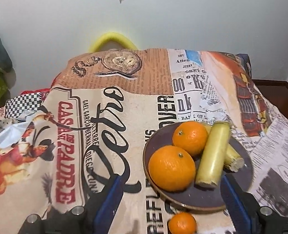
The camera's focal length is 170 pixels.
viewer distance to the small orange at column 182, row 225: 17.9 centimeters.
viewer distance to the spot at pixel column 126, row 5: 102.4 centimeters.
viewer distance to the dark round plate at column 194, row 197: 22.1 centimeters.
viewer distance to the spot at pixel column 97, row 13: 102.4 centimeters.
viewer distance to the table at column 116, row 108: 37.7 centimeters.
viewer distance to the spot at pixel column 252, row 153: 28.5 centimeters.
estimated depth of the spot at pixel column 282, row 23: 112.2 centimeters.
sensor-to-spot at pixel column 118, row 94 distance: 40.5 centimeters.
